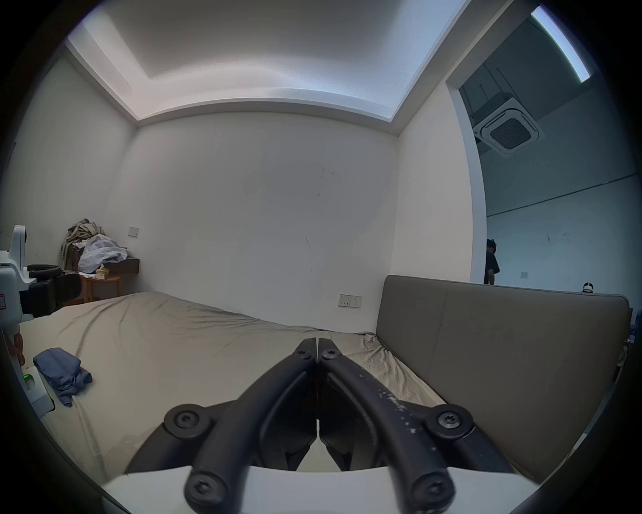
which of pixel (287, 265) and pixel (444, 275) does the camera see from farther away
The more distant is pixel (287, 265).
Straight-line distance, pixel (287, 265) to pixel (444, 275)?
Looks like 105.0 cm.
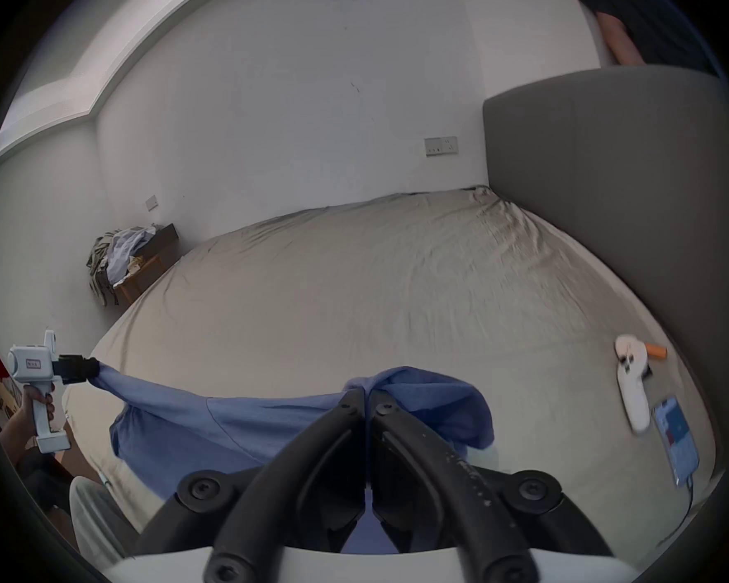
which of pixel (504, 357) and pixel (554, 202) does the camera see from farther away
The more distant is pixel (554, 202).
Straight-line distance, pixel (545, 195) to pixel (504, 357)?
Looks like 63.4 cm.
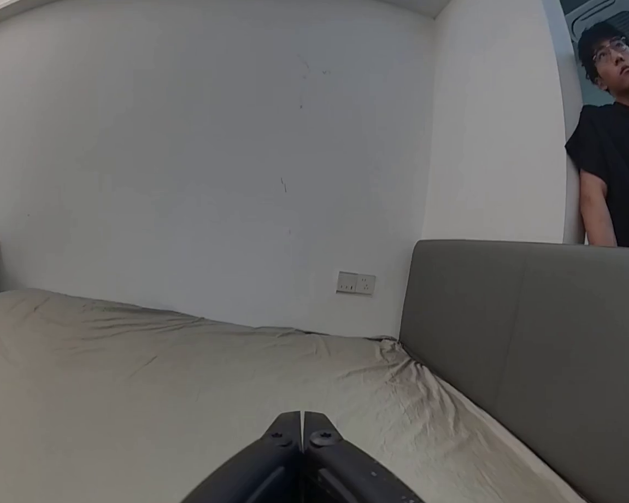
which of pixel (177, 489) and pixel (191, 56) does the camera see from farther away
The more distant is pixel (191, 56).
Straight-line distance, pixel (112, 41) to pixel (177, 489)?
Looks like 198.3 cm.
